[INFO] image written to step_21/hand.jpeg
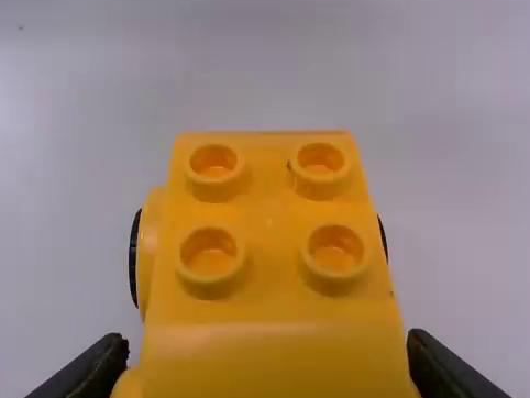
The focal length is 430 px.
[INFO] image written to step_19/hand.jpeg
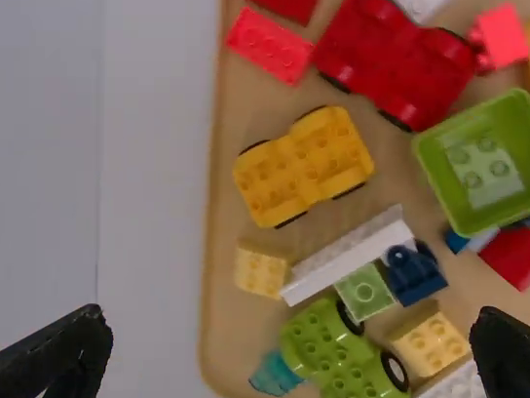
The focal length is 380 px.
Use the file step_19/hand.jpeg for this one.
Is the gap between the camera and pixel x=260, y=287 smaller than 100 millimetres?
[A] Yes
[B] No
B

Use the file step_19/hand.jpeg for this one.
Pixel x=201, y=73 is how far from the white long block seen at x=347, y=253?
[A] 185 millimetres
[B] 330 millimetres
A

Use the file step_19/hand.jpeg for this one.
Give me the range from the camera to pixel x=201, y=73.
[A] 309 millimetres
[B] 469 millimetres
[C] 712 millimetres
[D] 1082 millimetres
A

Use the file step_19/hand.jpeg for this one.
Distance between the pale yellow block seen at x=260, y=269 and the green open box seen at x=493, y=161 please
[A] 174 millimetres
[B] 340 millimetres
A

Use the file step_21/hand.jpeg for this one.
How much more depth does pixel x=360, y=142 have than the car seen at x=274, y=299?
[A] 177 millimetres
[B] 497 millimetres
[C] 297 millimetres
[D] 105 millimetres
D

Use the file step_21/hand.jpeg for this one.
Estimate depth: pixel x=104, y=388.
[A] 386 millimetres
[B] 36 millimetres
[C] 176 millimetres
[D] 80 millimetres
D

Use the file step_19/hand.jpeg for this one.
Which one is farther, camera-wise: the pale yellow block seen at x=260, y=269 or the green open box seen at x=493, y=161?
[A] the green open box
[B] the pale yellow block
B

